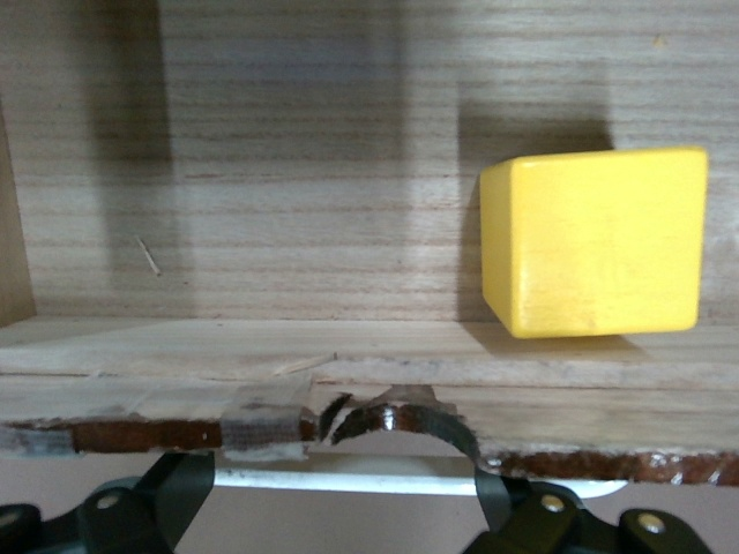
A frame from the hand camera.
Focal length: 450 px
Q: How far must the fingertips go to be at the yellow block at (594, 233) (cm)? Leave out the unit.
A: 11.2
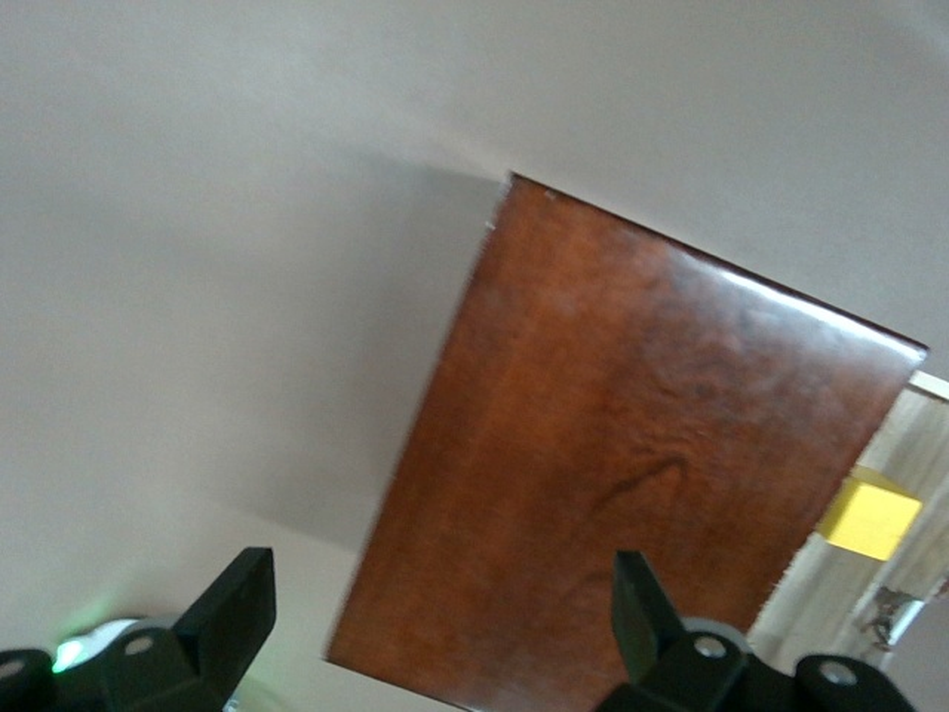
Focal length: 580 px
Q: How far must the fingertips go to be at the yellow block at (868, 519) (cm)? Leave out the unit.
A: 36.5
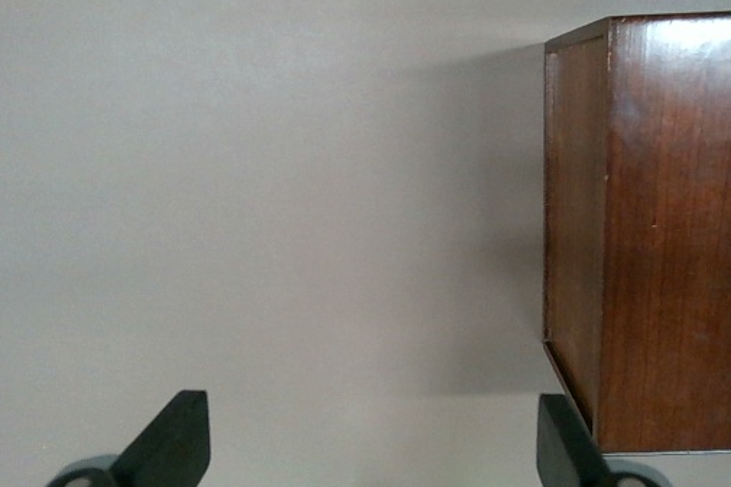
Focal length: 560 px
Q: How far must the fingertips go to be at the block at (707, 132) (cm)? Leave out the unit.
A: 35.0
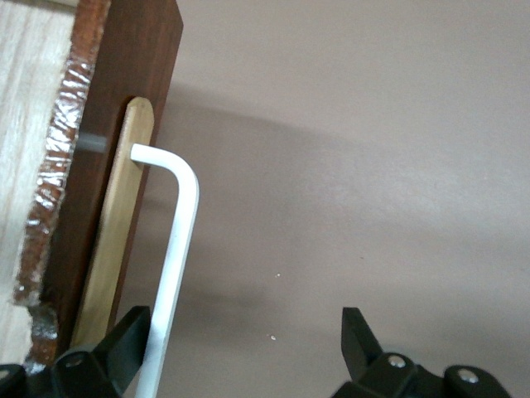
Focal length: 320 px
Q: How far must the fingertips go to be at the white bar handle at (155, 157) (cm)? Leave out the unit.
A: 9.4
